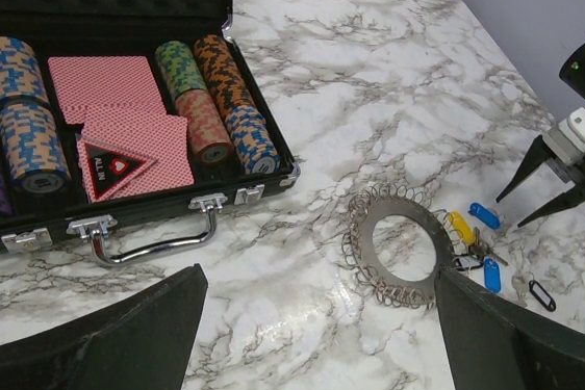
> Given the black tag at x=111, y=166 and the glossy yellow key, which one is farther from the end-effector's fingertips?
The glossy yellow key.
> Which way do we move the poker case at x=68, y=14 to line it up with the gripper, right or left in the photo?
Right.
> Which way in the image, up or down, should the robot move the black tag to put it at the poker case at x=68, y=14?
Up.
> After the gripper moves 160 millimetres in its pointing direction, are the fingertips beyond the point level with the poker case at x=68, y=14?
No.
